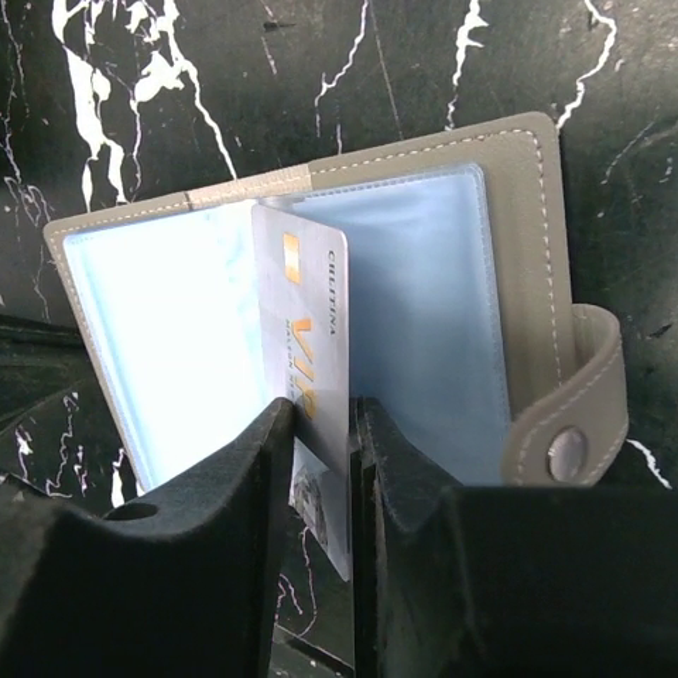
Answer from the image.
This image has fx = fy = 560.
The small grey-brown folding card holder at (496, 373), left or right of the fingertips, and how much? right 4.1cm
